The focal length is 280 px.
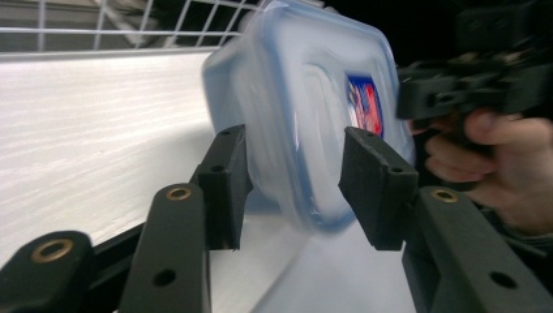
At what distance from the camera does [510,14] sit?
198mm

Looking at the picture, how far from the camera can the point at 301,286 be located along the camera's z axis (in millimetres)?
359

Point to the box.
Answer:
(300, 111)

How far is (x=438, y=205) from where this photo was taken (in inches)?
2.78

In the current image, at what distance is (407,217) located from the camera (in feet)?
0.258

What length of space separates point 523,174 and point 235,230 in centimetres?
23.4

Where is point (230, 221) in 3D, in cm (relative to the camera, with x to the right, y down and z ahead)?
(-1.4, 1.9, 8.3)

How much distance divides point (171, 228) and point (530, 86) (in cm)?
21.6

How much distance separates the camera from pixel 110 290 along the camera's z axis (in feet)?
0.201

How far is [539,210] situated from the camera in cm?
22.9

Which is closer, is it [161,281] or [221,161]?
[161,281]

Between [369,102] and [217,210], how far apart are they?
133 millimetres

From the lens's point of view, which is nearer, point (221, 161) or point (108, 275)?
point (108, 275)

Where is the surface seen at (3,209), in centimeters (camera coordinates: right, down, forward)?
(-20.2, 3.9, 20.8)

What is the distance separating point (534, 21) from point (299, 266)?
33.0cm

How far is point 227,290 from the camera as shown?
298 millimetres

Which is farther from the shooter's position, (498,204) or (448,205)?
(498,204)

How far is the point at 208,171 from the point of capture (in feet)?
0.264
